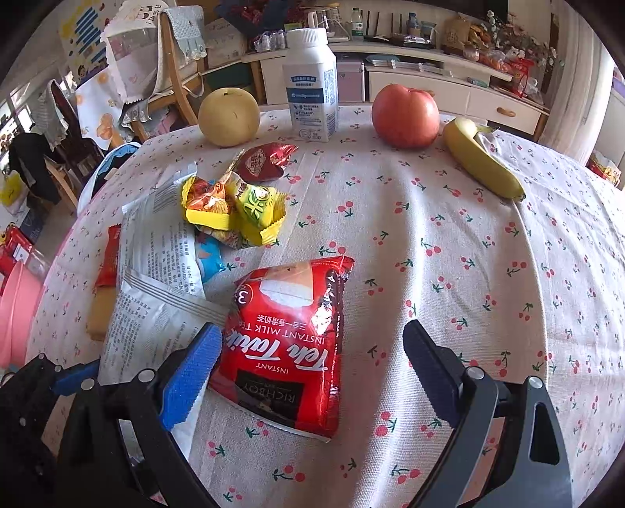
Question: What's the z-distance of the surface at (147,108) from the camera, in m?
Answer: Around 0.910 m

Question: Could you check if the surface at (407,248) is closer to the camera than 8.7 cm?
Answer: No

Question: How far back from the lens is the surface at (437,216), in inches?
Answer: Around 7.0 in

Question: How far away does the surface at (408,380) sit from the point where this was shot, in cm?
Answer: Around 11.6 cm

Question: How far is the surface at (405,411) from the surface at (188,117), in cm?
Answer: Around 146.3 cm

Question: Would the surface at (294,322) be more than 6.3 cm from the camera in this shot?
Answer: Yes

